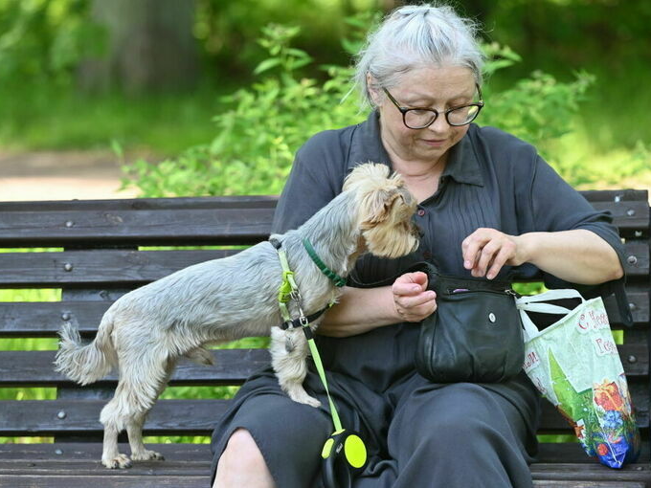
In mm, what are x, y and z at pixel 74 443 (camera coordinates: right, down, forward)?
(-954, 758, 8050)

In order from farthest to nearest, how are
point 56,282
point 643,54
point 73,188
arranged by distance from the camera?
point 643,54
point 73,188
point 56,282

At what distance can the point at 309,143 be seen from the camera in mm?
7340

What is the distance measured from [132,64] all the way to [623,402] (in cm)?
2420

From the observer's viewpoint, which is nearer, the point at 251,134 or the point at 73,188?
the point at 251,134

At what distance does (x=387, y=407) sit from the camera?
6.84m

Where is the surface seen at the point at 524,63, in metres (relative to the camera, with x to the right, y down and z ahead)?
(2.96, -2.69, 31.58)

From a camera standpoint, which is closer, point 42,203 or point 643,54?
point 42,203

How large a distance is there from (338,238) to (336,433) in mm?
638

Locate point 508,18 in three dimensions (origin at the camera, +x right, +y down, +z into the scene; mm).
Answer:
(3079, -3786, 35583)

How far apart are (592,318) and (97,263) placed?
2.32 meters

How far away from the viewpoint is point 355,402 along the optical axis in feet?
22.4

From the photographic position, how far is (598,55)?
34.8 meters

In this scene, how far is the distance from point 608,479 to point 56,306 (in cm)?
259

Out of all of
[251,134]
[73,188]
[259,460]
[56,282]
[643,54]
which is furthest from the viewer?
[643,54]

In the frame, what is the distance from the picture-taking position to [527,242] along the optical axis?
6681 millimetres

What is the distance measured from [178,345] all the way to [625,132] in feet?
52.0

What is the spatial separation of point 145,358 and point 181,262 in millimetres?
1339

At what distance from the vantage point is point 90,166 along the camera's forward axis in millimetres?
24072

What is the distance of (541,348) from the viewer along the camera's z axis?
22.0 ft

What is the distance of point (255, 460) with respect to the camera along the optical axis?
6.11 m

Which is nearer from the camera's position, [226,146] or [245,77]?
[226,146]

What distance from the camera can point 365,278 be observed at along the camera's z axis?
715 centimetres
